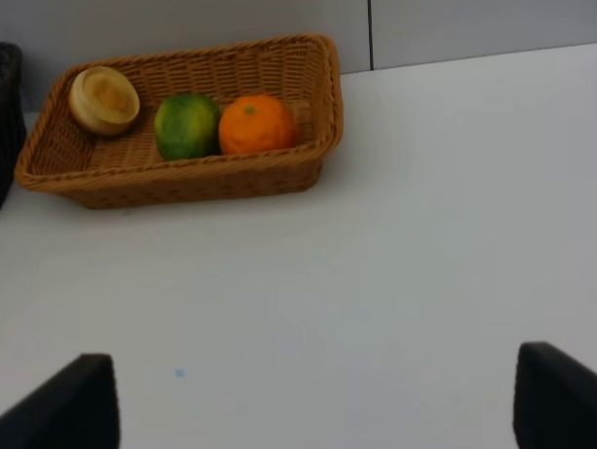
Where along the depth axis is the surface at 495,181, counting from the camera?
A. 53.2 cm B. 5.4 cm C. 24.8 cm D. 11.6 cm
A
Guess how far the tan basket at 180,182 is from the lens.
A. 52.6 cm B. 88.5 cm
A
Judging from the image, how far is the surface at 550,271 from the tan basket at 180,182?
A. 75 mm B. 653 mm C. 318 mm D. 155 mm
C
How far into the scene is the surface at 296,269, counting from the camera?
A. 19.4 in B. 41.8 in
A
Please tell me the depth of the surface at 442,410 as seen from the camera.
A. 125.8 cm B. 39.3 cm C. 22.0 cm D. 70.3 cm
B
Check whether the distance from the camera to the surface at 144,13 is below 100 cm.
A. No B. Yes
B
